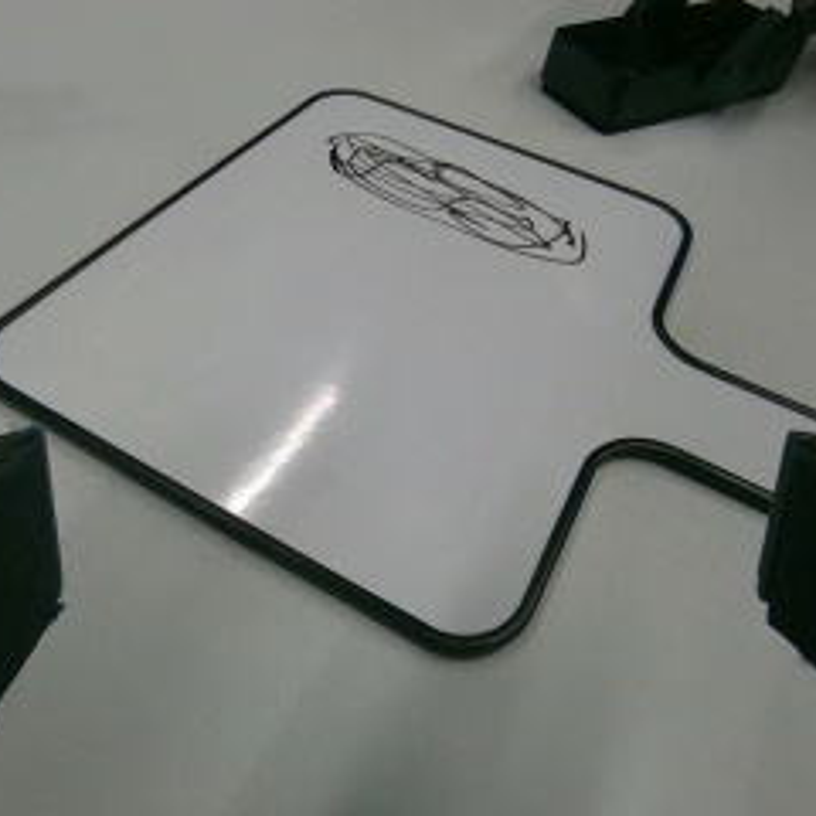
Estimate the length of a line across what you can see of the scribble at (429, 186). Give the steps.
True span: about 10.8 cm
Edge pixels: (326, 143), (587, 252)
Span in pixels = sqrt((587 - 326)^2 + (252 - 143)^2) = 283 px
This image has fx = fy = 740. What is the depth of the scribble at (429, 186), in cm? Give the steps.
Depth = focal length * true span / span in pixels = 740 * 10.8 / 283 = 28.2 cm
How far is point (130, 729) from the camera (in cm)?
14.3
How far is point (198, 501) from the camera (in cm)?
17.5
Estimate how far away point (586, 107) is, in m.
0.319
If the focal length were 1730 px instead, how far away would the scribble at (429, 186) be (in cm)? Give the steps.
Depth = focal length * true span / span in pixels = 1730 * 10.8 / 283 = 66.0 cm
